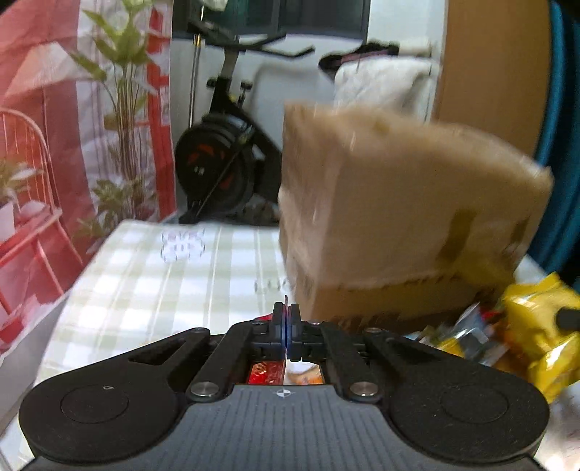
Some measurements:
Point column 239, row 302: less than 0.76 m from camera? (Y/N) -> Y
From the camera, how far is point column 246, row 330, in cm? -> approx. 9.7 cm
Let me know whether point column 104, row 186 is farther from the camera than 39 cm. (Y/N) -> Y
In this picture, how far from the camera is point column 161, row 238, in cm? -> approx. 42.7 cm
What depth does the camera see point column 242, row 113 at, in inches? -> approx. 41.5 in
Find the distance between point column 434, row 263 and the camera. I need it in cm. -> approx. 21.9 cm
